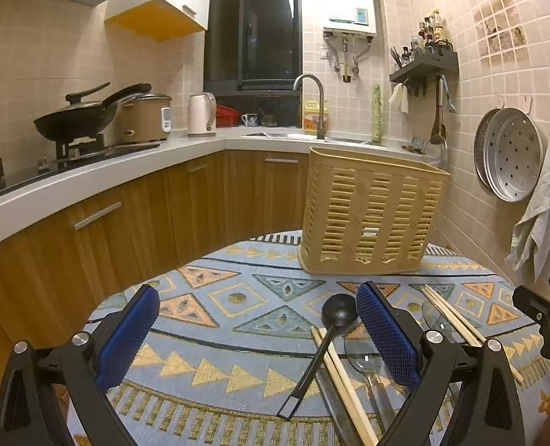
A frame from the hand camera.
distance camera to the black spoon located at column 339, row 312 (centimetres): 22.4
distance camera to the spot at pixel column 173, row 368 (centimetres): 16.4
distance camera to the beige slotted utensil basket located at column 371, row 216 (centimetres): 27.7
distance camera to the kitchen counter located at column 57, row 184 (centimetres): 29.5
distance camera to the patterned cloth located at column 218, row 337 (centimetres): 20.4
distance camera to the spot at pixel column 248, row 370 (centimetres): 17.5
